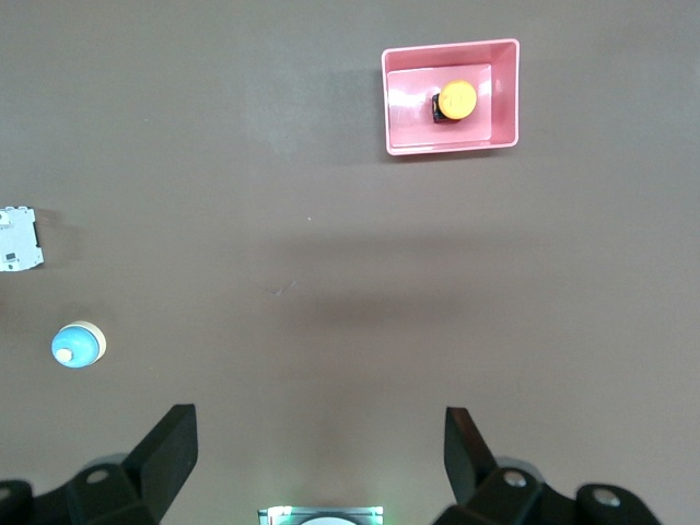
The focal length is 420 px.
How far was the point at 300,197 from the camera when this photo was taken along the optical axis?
0.549 metres

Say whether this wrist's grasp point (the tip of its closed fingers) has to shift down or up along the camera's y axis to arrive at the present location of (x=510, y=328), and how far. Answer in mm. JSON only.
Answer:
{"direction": "down", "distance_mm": 30}

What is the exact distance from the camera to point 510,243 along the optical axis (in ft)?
1.833

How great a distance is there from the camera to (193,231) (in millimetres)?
561

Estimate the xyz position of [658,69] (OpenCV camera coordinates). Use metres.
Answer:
(0.369, -0.235, 0.506)

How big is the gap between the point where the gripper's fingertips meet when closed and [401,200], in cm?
41.7

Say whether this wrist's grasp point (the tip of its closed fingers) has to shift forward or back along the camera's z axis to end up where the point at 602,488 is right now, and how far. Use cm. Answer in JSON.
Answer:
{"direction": "back", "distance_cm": 6.5}

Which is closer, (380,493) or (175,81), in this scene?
(175,81)

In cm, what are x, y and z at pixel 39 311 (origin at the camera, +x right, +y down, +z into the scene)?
(-44.2, 6.6, 59.1)

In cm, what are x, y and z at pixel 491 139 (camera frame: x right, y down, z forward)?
(17.2, -15.5, 52.2)

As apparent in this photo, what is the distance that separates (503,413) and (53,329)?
2.170 feet

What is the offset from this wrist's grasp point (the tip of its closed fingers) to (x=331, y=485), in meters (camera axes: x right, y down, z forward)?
(-0.022, 0.283, 0.488)

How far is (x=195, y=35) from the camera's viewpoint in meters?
0.505

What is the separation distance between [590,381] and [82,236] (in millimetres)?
735

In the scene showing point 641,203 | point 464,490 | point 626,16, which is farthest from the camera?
point 641,203

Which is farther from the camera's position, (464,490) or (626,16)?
(626,16)

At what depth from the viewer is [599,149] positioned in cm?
52.9

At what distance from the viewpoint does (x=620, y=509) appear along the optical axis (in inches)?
3.63

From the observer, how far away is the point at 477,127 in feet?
1.718

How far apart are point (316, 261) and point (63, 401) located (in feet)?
1.443

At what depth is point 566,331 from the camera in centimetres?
58.6

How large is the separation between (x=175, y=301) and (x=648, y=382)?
0.681 m

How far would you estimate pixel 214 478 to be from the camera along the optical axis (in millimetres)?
654

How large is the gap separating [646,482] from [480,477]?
0.728 m

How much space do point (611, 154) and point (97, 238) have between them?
680 millimetres

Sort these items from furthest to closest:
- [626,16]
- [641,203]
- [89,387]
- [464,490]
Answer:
[89,387]
[641,203]
[626,16]
[464,490]

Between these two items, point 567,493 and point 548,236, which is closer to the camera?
point 548,236
